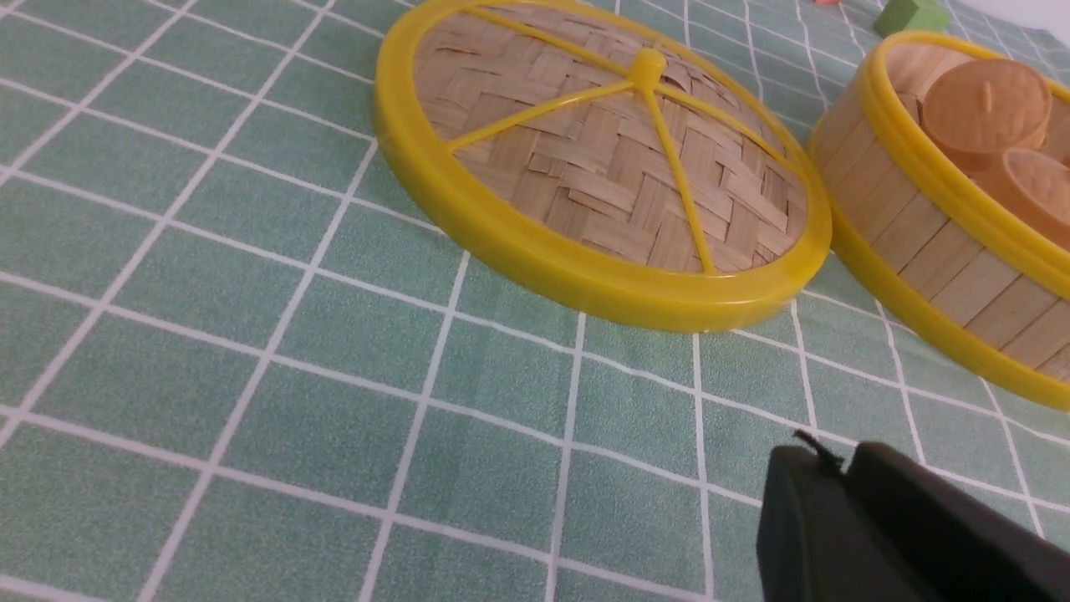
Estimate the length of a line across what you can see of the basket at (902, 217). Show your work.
Real span ~ 17.7 cm
Edge pixels: (877, 47), (1000, 386)
Apparent span = sqrt((1000 - 877)**2 + (386 - 47)**2) = 361 px
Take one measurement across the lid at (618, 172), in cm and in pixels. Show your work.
Real span ~ 21.0 cm
Edge pixels: (377, 63), (822, 265)
Apparent span = sqrt((822 - 377)**2 + (265 - 63)**2) = 489 px
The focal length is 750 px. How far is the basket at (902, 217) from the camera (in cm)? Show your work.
Distance from the camera = focal length * real span / apparent span = 750 * 17.7 / 361 = 36.8 cm
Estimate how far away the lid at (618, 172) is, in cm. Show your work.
Distance from the camera = focal length * real span / apparent span = 750 * 21.0 / 489 = 32.2 cm
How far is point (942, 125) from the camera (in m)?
0.415
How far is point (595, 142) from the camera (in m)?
0.305
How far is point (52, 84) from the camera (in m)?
0.268
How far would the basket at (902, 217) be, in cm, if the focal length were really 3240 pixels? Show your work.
Distance from the camera = focal length * real span / apparent span = 3240 * 17.7 / 361 = 158.9 cm
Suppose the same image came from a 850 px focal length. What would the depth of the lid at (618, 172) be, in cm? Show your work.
Distance from the camera = focal length * real span / apparent span = 850 * 21.0 / 489 = 36.5 cm
